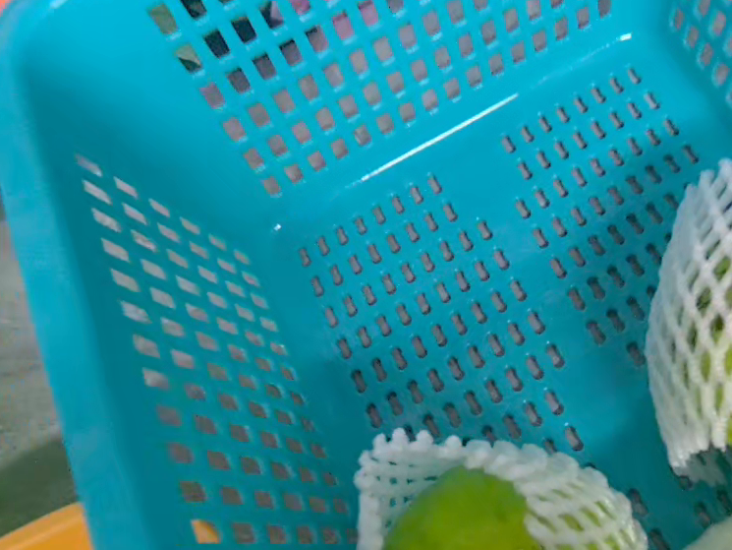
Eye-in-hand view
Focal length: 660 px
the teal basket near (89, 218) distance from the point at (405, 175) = 12.9 cm
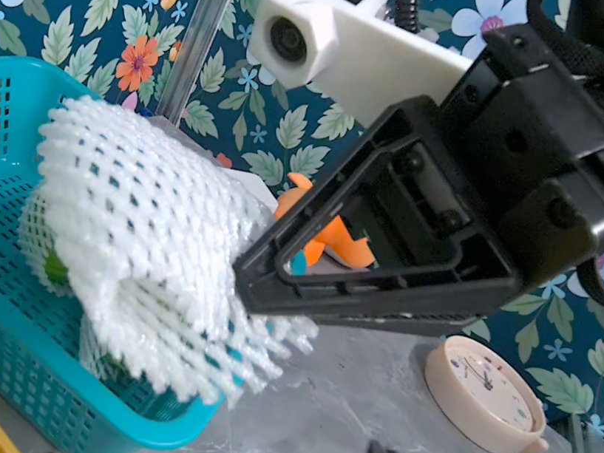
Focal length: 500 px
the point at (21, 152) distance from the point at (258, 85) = 40.7 cm
